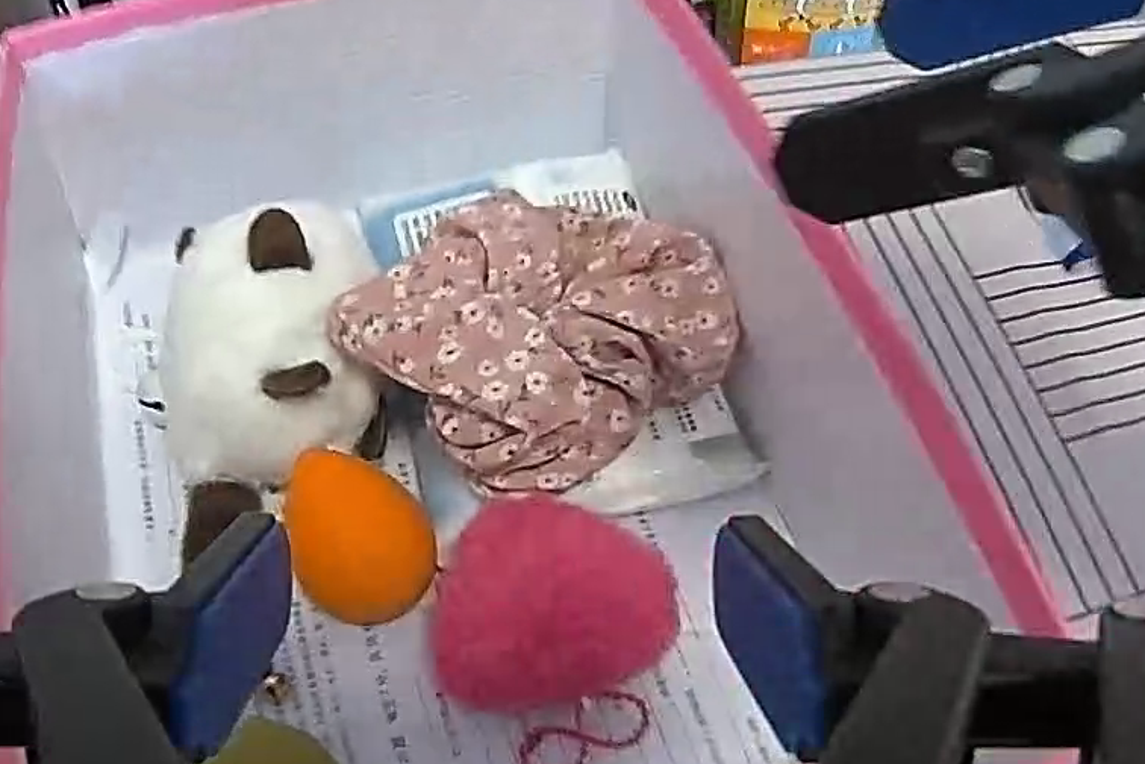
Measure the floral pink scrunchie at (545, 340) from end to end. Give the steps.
Real size: about 8.5 cm
Edge pixels: (457, 209), (637, 440)
Apparent size = sqrt((637 - 457)^2 + (440 - 209)^2) = 293 px
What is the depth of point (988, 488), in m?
0.214
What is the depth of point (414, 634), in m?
0.307
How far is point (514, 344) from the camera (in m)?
0.291
